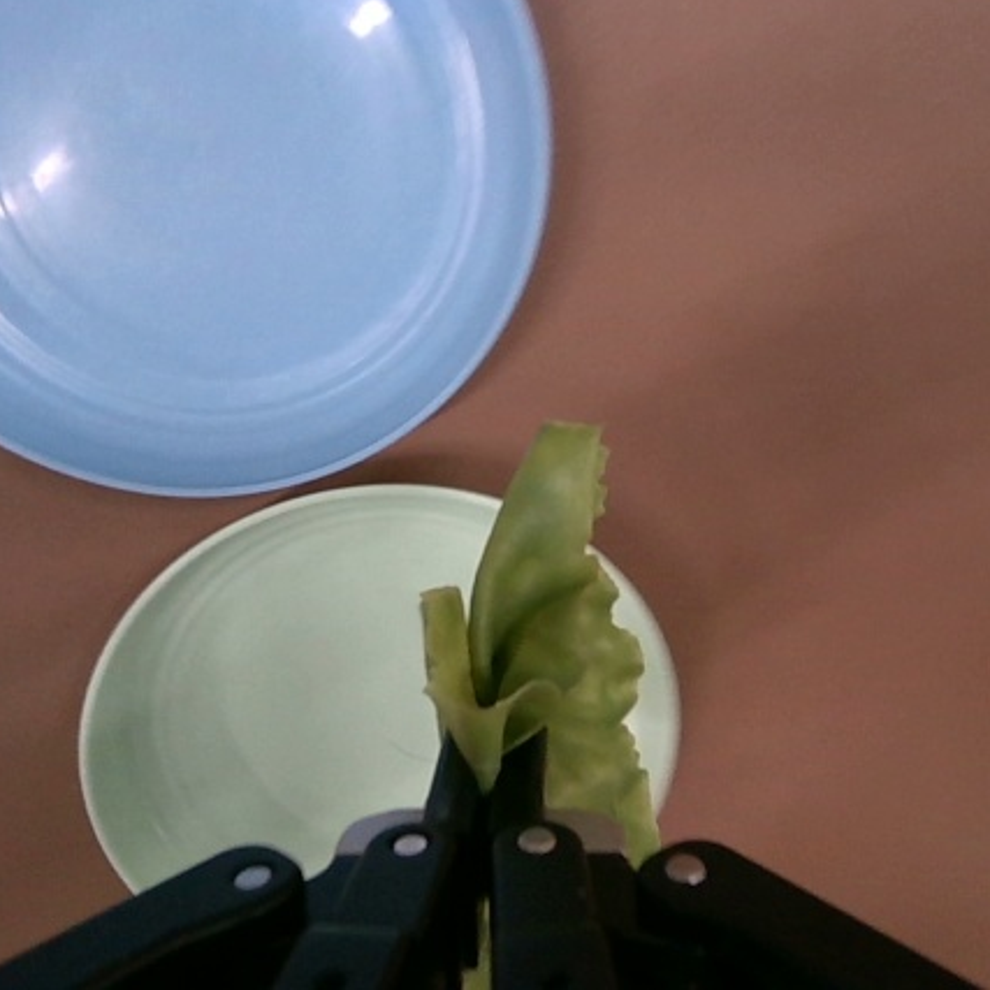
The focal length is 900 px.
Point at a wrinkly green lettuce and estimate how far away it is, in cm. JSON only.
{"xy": [532, 659], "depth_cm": 15.2}
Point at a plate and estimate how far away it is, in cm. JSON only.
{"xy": [182, 154], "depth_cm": 25.0}
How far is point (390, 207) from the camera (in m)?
0.261
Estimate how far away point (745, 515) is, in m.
0.319
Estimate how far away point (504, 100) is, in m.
0.246
